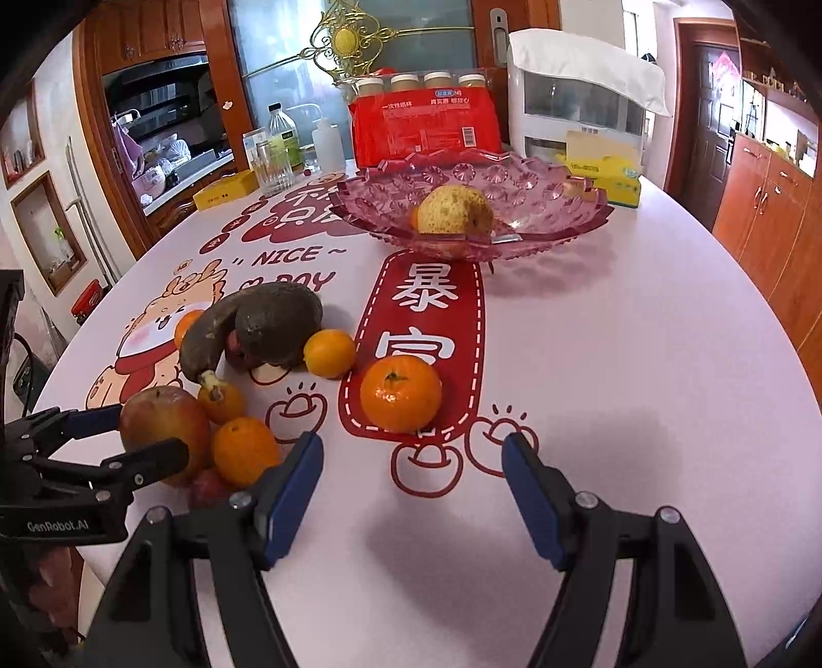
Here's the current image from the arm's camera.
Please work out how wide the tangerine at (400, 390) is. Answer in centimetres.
4.4 centimetres
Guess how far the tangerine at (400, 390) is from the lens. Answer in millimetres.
159 millimetres
